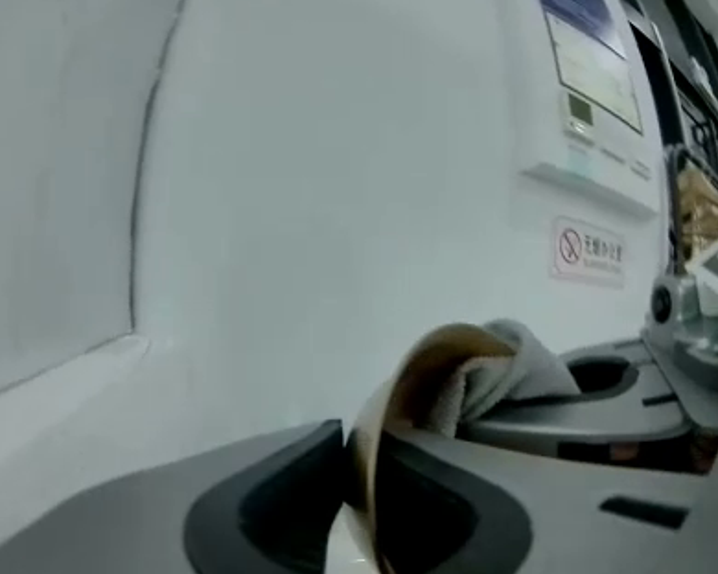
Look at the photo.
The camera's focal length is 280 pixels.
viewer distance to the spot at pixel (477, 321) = 427 millimetres
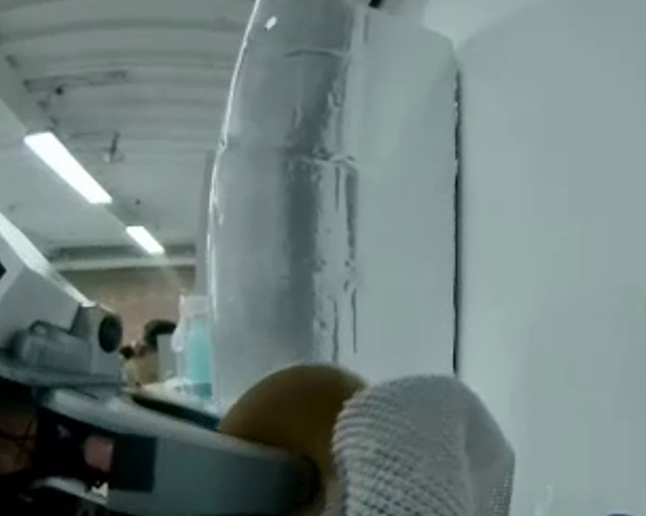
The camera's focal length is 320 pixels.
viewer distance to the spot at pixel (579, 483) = 203 millimetres
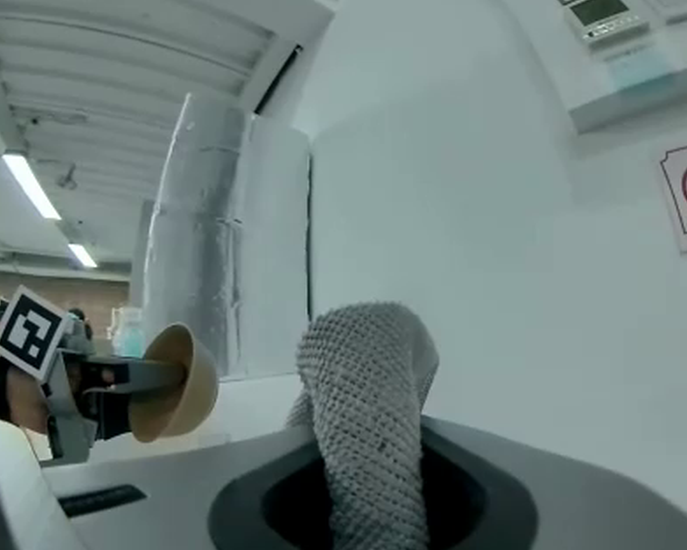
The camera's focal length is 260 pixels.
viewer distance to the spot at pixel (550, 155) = 257 millimetres
